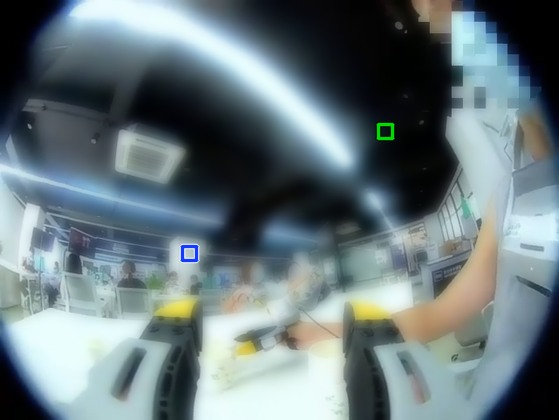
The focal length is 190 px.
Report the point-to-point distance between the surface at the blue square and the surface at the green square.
6.01 metres

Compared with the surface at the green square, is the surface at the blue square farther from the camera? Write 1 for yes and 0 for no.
1

